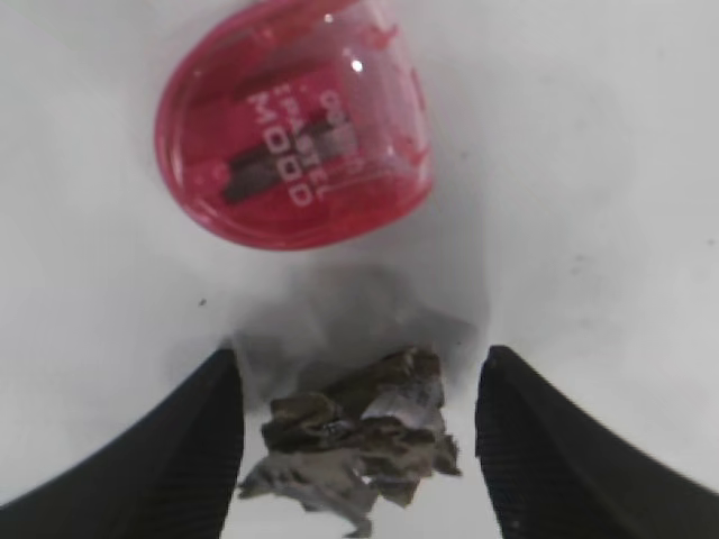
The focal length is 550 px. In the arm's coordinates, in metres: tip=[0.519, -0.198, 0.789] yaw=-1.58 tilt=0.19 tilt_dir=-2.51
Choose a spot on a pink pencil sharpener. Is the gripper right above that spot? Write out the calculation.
Pink pencil sharpener: at (296, 153)
Where the gripper would land: (356, 363)
Gap right in the image ≈ -0.010 m
Gap up in the image ≈ 0.054 m
Image right, in the arm's axes = (cos(yaw), sin(yaw)) = (cos(-1.58), sin(-1.58)) = (-0.009, -1.000)
Image up, in the arm's axes = (-sin(yaw), cos(yaw)) = (1.000, -0.009)
Move = gap right · image right + gap up · image up = -0.010 · (-0.009, -1.000) + 0.054 · (1.000, -0.009) = (0.054, 0.010) m
Target = tip + move = (0.519, -0.198) + (0.054, 0.010) = (0.573, -0.188) m
Length of the move = √(0.054² + 0.010²) = 0.055 m
Lined up (within 0.02 m)? 0.055 ≥ 0.02, so no
